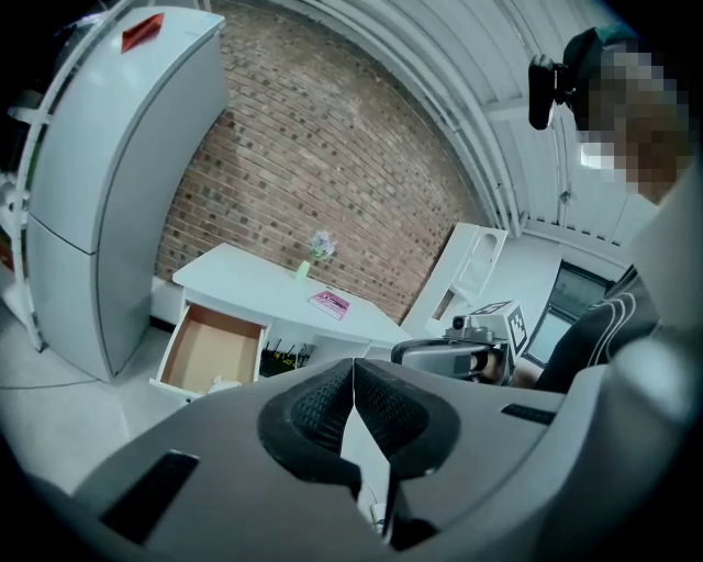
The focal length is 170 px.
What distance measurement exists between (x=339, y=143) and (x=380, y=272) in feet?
3.617

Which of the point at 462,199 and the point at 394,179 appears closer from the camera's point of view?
the point at 394,179

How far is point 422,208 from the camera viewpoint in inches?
57.80

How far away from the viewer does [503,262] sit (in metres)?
2.063

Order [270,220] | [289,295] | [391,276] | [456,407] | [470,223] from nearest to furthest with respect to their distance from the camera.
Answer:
1. [456,407]
2. [289,295]
3. [270,220]
4. [391,276]
5. [470,223]

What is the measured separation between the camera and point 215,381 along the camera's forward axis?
1.424 ft

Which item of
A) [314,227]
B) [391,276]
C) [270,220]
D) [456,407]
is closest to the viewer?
[456,407]

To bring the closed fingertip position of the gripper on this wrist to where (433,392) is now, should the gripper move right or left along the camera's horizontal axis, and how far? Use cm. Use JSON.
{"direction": "right", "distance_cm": 2.6}

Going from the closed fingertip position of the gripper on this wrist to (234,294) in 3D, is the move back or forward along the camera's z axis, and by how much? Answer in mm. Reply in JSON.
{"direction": "forward", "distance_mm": 385}

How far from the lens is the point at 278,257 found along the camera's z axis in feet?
3.513

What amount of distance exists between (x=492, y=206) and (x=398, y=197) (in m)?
1.671

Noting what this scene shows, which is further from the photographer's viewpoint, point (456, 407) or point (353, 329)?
point (353, 329)

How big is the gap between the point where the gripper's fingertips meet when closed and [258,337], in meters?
0.652

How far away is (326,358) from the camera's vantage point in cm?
117.9

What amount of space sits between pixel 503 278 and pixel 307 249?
2.759m

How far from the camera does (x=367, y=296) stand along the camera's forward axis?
154.7 cm

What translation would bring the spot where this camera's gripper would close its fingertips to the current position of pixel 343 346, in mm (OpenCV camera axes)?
(-77, 392, 952)

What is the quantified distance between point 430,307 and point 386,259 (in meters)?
0.713

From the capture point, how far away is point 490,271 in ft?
4.196

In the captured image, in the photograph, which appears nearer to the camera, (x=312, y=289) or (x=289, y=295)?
(x=289, y=295)

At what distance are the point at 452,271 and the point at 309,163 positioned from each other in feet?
5.272

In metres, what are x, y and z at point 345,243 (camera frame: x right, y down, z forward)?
(-0.063, -0.286, 1.258)

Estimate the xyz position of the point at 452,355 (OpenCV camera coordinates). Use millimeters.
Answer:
(102, 78, 149)

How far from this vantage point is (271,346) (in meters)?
1.215

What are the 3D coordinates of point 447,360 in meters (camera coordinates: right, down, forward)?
(0.097, 0.084, 0.148)

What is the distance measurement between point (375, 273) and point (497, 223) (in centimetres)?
229.8

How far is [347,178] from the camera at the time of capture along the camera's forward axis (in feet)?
3.543
